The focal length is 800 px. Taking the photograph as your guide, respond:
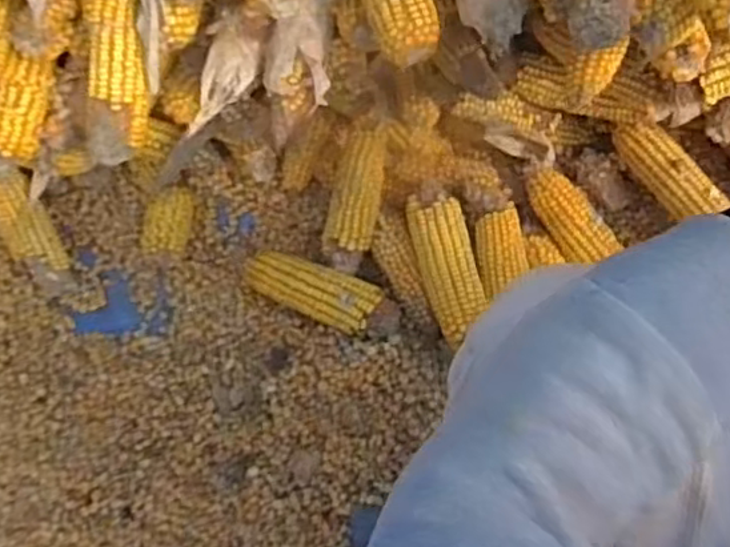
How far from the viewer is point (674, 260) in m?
0.315

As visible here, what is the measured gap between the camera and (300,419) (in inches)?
31.16

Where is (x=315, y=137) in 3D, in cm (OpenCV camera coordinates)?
(-5.5, -15.2, 89.9)

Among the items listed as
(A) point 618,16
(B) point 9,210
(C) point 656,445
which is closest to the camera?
(C) point 656,445

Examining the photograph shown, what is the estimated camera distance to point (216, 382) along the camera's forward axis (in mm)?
827

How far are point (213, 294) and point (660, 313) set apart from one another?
2.093ft

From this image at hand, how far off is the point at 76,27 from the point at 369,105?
0.904 ft

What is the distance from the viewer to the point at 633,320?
0.303 m

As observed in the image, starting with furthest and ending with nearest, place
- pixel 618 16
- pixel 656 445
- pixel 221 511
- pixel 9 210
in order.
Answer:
pixel 9 210
pixel 221 511
pixel 618 16
pixel 656 445

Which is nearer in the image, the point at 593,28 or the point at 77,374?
the point at 593,28

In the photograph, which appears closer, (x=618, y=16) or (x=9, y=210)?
(x=618, y=16)

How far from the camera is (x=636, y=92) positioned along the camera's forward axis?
27.72 inches

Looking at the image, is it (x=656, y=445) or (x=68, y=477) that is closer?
(x=656, y=445)

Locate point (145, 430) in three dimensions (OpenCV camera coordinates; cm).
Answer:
(-21.4, 15.4, 81.4)

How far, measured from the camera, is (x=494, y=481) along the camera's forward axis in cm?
27.8

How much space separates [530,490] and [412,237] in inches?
21.62

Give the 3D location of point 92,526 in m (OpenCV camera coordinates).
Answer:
(-0.256, 0.239, 0.787)

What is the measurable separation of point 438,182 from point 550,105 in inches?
5.44

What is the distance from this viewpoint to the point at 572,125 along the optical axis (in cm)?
82.8

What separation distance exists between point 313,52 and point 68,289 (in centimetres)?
39.4

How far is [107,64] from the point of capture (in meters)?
0.700

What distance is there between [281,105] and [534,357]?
0.452 meters

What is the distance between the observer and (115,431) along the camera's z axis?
2.647 feet
